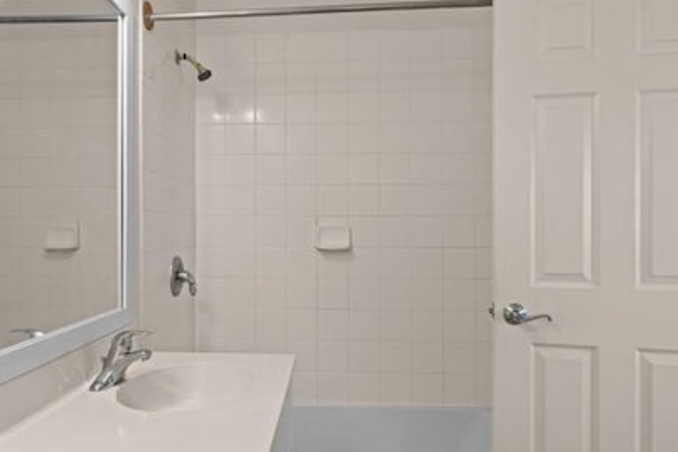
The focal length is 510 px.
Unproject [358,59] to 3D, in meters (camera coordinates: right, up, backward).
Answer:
(0.09, 0.84, -2.70)

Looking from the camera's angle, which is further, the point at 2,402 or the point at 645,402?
the point at 645,402

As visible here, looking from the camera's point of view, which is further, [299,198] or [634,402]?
[299,198]

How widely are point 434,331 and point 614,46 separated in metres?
1.49

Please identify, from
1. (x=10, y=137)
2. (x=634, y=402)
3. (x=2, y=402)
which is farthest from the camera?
(x=634, y=402)

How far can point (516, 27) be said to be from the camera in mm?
1755

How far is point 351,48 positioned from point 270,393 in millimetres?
2024

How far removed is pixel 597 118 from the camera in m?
1.71

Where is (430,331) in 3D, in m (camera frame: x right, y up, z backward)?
(0.46, -0.54, -2.64)

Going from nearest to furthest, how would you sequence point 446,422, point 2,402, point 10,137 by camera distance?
point 2,402 < point 10,137 < point 446,422

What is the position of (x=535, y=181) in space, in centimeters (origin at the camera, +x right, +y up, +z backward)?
(64, 14, -174)

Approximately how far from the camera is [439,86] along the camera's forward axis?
2.70m

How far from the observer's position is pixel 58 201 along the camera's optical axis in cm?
127

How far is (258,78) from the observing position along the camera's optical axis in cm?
269

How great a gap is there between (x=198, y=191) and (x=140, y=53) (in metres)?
0.99

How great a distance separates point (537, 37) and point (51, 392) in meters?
1.74

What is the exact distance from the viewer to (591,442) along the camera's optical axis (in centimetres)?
168

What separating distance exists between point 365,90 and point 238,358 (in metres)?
1.66

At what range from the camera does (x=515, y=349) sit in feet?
5.64

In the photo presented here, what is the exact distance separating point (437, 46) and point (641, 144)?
1288 millimetres

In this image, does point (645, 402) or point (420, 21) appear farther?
point (420, 21)

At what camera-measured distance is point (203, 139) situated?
105 inches

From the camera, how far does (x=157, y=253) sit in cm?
197
